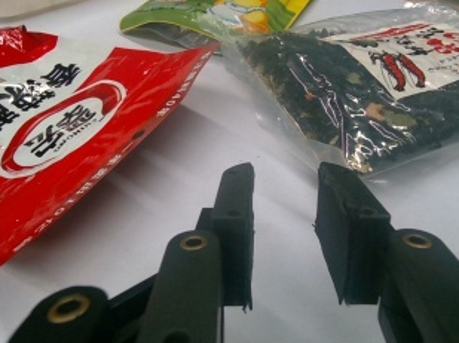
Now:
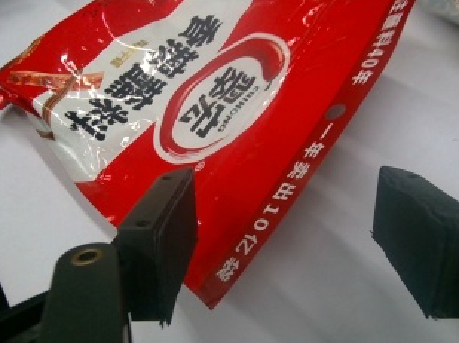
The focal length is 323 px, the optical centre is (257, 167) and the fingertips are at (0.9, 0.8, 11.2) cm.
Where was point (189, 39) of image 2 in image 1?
[50, 81]
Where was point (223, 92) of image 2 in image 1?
[68, 123]
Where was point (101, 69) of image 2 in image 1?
out of view
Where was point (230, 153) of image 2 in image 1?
[58, 167]
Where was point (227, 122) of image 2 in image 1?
[63, 144]
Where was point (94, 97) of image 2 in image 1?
out of view
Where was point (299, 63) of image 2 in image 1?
[129, 102]
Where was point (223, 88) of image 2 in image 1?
[69, 120]
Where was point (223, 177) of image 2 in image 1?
[47, 185]
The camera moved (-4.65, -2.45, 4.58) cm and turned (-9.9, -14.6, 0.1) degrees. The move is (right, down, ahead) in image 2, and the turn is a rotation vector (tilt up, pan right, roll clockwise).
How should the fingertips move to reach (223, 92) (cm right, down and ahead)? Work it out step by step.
In image 1: (68, 123)
Lens distortion: small
Corrected for the turn = (68, 123) rotated by (9.9, 14.6, -0.1) degrees = (161, 72)
Disparity in x = 161 - 223 = -62 px
Pixels from centre = 161 - 257 = -96 px
Depth = (focal length × move right - pixels from centre × move ahead) / disparity = (323 × (-4.65) - (-96) × 4.58) / (-62) = (-1501.95 - (-439.68)) / (-62) = -1062.27 / (-62) = 17.1 cm
Right of the camera = (x - centre x) × depth / focal length = (223 - 257) × 17.1 / 323 = -1.8 cm
Down from the camera = (y - centre y) × depth / focal length = (92 - 167) × 17.1 / 323 = -4.0 cm
Offset = (right, down, depth) - fingertips = (-1.8, -4.0, 17.1) - (0.9, 0.8, 11.2) = (-2.7, -4.8, 5.9) cm
Would the fingertips close on that exact spot? no
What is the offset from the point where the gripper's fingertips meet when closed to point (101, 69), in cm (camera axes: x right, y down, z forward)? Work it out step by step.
In image 1: out of view, so can't triangulate
Depth by eye ≈ 19.0 cm
Right of the camera = (x - centre x) × depth / focal length = (101 - 257) × 19.0 / 323 = -9.2 cm
Down from the camera = (y - centre y) × depth / focal length = (69 - 167) × 19.0 / 323 = -5.8 cm
Offset = (right, down, depth) - fingertips = (-9.2, -5.8, 19.0) - (0.9, 0.8, 11.2) = (-10.1, -6.6, 7.8) cm
Would the fingertips close on that exact spot? no
